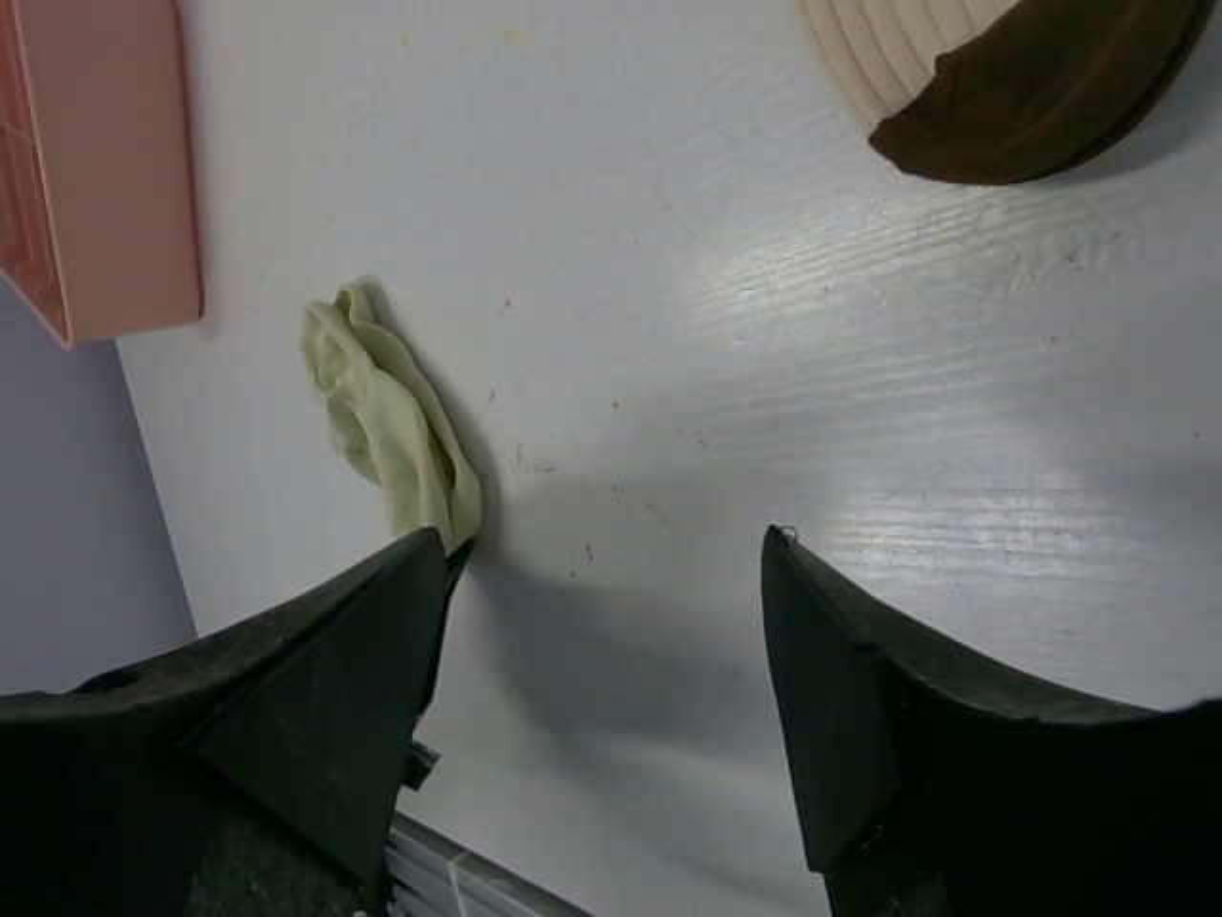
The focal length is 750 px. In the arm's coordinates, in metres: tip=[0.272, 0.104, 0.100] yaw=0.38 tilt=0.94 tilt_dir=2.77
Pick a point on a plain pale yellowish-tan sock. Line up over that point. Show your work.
Plain pale yellowish-tan sock: at (392, 430)
Where the gripper would land: (839, 454)
Gap right in the picture: about -0.225 m
Gap up in the picture: about -0.032 m (measured parallel to the ground, though from here the point appears above the landing spot)
Picture right, in the arm's axes = (cos(yaw), sin(yaw)) = (cos(0.38), sin(0.38)) = (0.929, 0.371)
Picture up, in the arm's axes = (-sin(yaw), cos(yaw)) = (-0.371, 0.929)
Move = gap right * picture right + gap up * picture up = -0.225 * (0.929, 0.371) + (-0.032) * (-0.371, 0.929) = (-0.197, -0.113) m
Target = tip + move = (0.272, 0.104) + (-0.197, -0.113) = (0.075, -0.009) m
Distance to move = sqrt((-0.197)^2 + (-0.113)^2) = 0.227 m
Lined up before the move (within 0.02 m)? 0.227 >= 0.02, so no
